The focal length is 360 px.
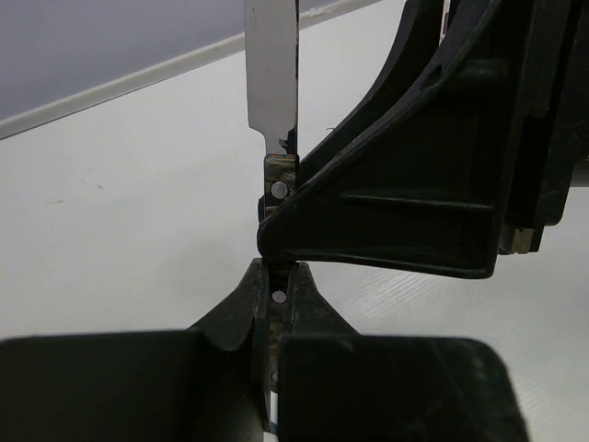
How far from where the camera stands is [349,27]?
58.2 cm

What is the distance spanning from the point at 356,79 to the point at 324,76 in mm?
48

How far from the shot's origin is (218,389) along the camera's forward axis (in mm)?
52

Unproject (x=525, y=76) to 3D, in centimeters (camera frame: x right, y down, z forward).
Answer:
(6.4, -4.2, 9.9)

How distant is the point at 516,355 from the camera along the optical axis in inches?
14.99

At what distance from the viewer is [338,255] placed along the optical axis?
0.128m

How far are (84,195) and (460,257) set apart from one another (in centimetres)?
46.4

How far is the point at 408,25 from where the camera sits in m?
0.145

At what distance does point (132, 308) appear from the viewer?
0.396 meters

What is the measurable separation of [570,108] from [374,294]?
1.054ft

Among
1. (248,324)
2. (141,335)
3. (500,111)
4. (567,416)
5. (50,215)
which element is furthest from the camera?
(50,215)

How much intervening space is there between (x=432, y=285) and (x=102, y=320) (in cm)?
36.9

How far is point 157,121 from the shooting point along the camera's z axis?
499mm

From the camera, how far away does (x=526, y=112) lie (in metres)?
0.103

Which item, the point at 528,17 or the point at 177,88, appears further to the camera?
the point at 177,88

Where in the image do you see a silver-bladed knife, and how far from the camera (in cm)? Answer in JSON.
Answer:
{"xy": [272, 74], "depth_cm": 11.7}

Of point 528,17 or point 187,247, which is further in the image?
point 187,247

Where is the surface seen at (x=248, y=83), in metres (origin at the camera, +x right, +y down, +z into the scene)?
(-0.016, -0.047, 0.119)
